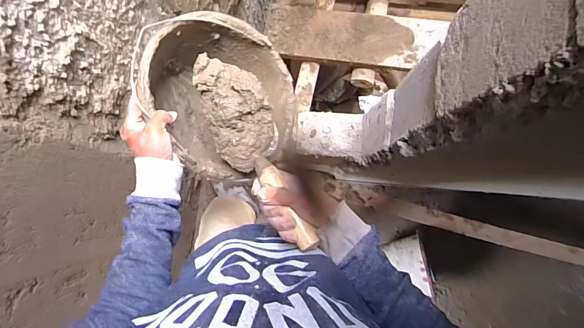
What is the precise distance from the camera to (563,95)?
0.22 metres

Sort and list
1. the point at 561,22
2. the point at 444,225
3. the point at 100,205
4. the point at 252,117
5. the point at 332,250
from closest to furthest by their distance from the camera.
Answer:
1. the point at 561,22
2. the point at 332,250
3. the point at 252,117
4. the point at 100,205
5. the point at 444,225

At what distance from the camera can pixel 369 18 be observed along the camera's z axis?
4.126 ft

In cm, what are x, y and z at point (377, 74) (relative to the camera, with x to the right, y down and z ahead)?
(30.3, -32.4, 130.7)

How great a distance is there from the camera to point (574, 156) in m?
1.12

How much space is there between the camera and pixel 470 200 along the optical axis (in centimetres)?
147.8

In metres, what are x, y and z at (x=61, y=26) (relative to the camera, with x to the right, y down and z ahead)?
(-0.358, -0.215, 0.513)

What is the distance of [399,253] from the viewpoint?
1.24 metres

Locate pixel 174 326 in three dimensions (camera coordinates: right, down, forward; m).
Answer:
(-0.101, 0.137, 0.295)

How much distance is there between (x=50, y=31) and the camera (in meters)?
0.49

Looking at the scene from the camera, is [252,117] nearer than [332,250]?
No

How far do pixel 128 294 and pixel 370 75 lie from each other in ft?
3.70

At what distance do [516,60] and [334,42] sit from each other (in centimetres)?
108.3

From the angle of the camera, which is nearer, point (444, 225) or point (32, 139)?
point (32, 139)

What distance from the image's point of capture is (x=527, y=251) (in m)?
1.31

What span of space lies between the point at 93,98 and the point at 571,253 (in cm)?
154.2

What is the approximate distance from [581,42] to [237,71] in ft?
1.34

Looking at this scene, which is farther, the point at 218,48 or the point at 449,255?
the point at 449,255

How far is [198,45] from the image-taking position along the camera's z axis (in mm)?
595

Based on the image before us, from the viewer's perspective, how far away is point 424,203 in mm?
1385

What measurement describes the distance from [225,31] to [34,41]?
282 mm

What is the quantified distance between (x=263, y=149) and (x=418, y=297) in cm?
27.7

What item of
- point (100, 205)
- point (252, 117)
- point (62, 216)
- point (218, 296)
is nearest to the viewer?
point (218, 296)
